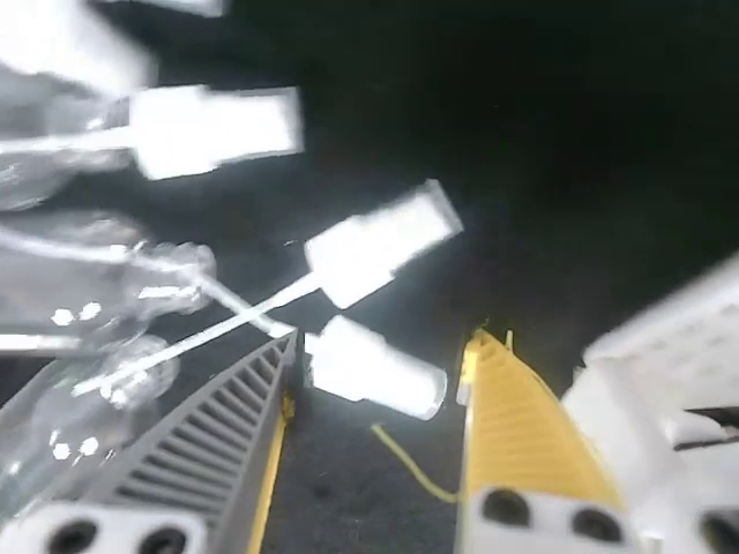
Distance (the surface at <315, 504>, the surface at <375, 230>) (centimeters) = 12.9
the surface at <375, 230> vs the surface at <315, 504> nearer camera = surface at <375, 230>
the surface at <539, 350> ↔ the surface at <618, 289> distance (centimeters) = 3.2
